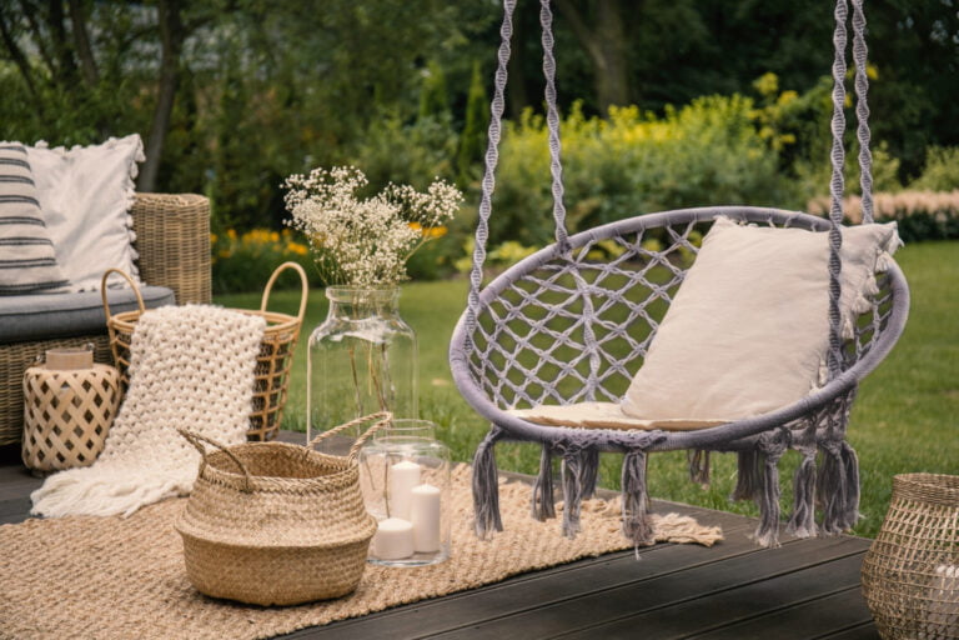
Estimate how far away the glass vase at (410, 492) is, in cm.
251.4
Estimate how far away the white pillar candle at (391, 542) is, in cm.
249.4
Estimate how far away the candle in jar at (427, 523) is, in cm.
248.0
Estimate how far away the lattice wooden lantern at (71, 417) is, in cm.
323.4
